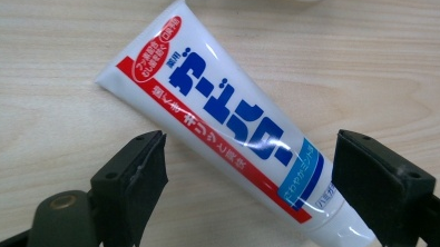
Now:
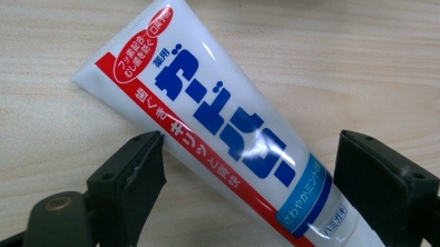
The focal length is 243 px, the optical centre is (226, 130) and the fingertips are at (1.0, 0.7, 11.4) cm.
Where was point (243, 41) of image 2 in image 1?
[241, 44]
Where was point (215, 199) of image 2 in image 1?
[222, 184]
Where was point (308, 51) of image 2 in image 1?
[298, 51]
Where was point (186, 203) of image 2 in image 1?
[197, 188]
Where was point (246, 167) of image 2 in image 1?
[250, 150]
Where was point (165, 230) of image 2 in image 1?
[178, 213]
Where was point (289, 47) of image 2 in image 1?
[281, 48]
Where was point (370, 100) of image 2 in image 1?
[356, 93]
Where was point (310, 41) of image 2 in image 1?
[300, 42]
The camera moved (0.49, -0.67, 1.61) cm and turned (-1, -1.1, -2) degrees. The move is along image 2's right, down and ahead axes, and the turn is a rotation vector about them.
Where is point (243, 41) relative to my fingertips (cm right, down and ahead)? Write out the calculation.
Match in image 1: (241, 44)
Lens distortion: small
With the camera's turn undone = (241, 44) rotated by (1, 1.1, 2) degrees = (249, 40)
Parallax in x = 249 − 243 = 6 px, too small to triangulate
Depth by eye ≈ 12.8 cm
Right of the camera = (x − centre x) × depth ÷ focal length = (243 − 226) × 12.8 ÷ 243 = 0.9 cm
Down from the camera = (y − centre y) × depth ÷ focal length = (41 − 130) × 12.8 ÷ 243 = -4.7 cm
From the fingertips = (right, down, depth) − fingertips = (0.9, -4.7, 12.8) − (1.0, 0.7, 11.4) = (-0.1, -5.4, 1.4) cm
If I closed now, would that point be between the fingertips? no
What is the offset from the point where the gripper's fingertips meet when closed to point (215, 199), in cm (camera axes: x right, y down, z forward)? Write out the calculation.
Match in image 1: (222, 184)
Lens distortion: small
With the camera's turn undone = (222, 184) rotated by (1, 1.1, 2) degrees = (225, 179)
Parallax in y = 179 − 199 = -20 px
Pixels from centre = 179 − 130 = 49 px
Depth = (focal length × move down − pixels from centre × move ahead) ÷ parallax = (243 × (-0.67) − 49 × 1.61) ÷ (-20) = (-162.81 − 78.89) ÷ (-20) = -241.7 ÷ (-20) = 12.1 cm
Right of the camera = (x − centre x) × depth ÷ focal length = (215 − 226) × 12.1 ÷ 243 = -0.5 cm
Down from the camera = (y − centre y) × depth ÷ focal length = (199 − 130) × 12.1 ÷ 243 = 3.4 cm
From the fingertips = (right, down, depth) − fingertips = (-0.5, 3.4, 12.1) − (1.0, 0.7, 11.4) = (-1.5, 2.7, 0.7) cm
If I closed now, would that point be between the fingertips? no
